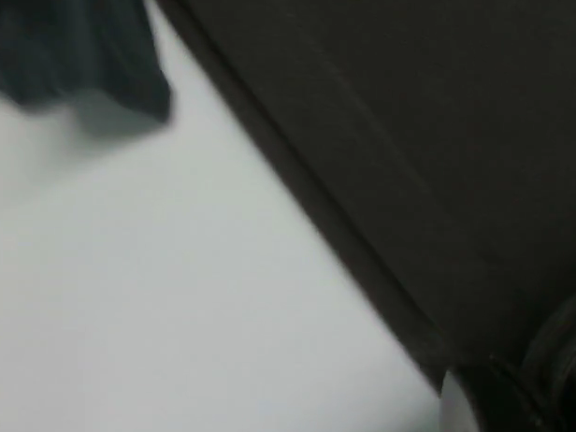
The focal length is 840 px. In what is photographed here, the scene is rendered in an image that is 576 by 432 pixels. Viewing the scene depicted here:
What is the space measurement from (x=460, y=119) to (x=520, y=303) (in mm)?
52

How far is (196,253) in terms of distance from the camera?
0.816ft

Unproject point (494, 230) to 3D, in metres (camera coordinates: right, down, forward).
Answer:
(0.055, 0.004, 0.234)

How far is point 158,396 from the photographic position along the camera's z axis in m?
0.25

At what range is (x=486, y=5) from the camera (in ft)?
0.76

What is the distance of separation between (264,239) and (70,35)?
8.0 centimetres

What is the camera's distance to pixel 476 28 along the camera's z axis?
0.760 ft

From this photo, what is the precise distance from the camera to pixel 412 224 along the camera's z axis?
237 mm

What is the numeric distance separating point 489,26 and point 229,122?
0.247 feet

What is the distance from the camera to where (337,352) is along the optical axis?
24.3cm

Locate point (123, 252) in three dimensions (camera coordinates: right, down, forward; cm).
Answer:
(-5.0, 1.1, 25.2)

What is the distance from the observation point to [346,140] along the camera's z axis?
23.9cm

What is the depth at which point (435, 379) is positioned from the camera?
0.785 feet

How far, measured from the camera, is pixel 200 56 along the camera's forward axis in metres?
0.25

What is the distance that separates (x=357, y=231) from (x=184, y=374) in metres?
0.07

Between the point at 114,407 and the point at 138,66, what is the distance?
0.335ft

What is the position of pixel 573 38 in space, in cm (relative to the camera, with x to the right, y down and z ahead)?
(7.3, -4.6, 22.8)

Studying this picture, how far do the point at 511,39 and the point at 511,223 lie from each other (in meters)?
0.05
